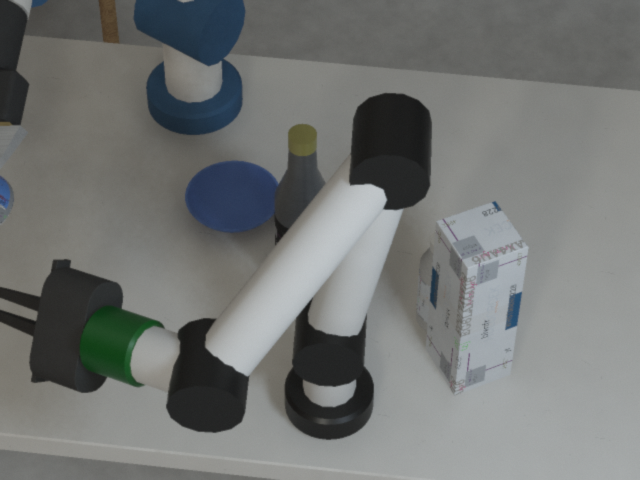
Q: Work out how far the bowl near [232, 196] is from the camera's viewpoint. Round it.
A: 207 cm
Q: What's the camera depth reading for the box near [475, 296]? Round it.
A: 177 cm
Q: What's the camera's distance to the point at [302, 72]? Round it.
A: 222 cm
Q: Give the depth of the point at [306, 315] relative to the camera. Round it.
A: 177 cm
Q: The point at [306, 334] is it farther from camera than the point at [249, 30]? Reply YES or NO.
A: NO
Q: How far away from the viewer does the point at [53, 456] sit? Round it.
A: 272 cm
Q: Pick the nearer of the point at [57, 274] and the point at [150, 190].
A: The point at [57, 274]
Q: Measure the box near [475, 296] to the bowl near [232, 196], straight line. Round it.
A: 41 cm
